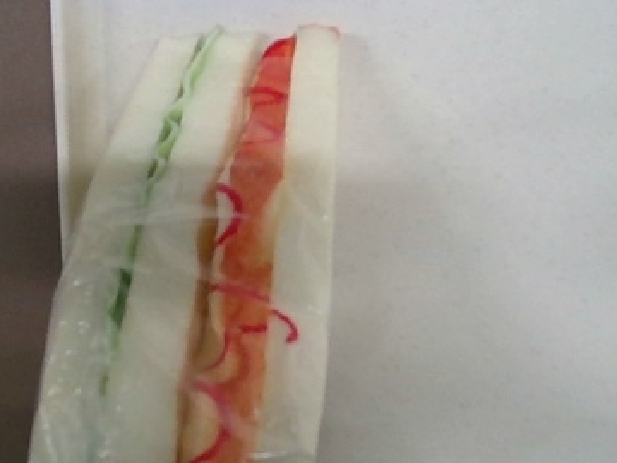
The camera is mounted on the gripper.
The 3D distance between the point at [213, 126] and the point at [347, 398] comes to 97 millimetres.
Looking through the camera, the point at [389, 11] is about 177 millimetres away.
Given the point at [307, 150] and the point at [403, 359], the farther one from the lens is the point at [403, 359].
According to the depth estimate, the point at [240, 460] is 104 millimetres from the camera.
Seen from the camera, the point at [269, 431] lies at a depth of 109 millimetres.
